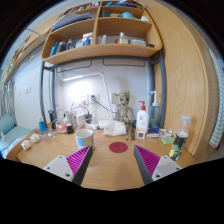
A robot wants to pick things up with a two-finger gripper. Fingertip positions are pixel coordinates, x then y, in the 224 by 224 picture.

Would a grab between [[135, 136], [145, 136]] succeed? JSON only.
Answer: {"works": true}

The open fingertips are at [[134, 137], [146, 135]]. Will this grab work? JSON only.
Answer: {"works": false, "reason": "blocked"}

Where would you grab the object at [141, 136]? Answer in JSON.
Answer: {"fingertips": [[135, 135], [146, 137]]}

